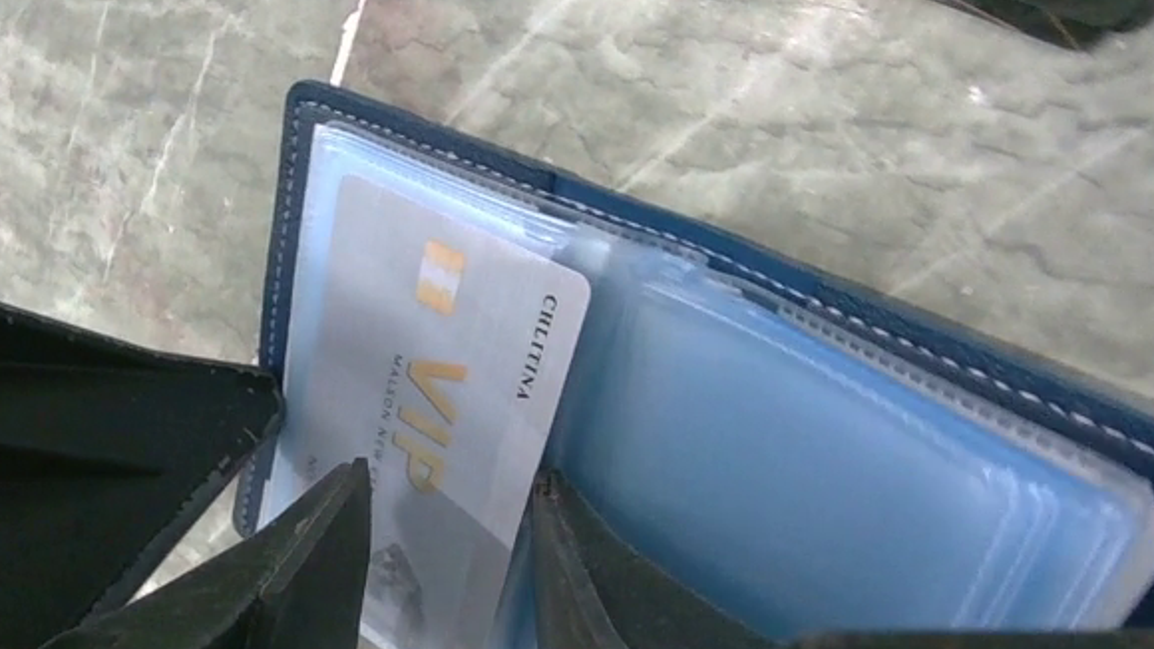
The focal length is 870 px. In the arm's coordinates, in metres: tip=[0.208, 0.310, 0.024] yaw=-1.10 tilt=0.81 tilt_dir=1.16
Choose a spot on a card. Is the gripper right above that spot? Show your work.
Card: pixel (446, 401)
Spot straight below the gripper: (456, 478)
Gap right in the picture ≈ -0.002 m
Gap up in the picture ≈ 0.013 m
Picture right, in the arm's axes = (cos(yaw), sin(yaw)) = (cos(-1.10), sin(-1.10)) = (0.454, -0.891)
Picture up, in the arm's axes = (-sin(yaw), cos(yaw)) = (0.891, 0.454)
Move = gap right × picture right + gap up × picture up = -0.002 × (0.454, -0.891) + 0.013 × (0.891, 0.454) = (0.011, 0.008) m
Target = tip + move = (0.208, 0.310) + (0.011, 0.008) = (0.219, 0.318) m
Distance to move = √(0.011² + 0.008²) = 0.014 m
Lined up (within 0.02 m)? 0.014 < 0.02, so yes
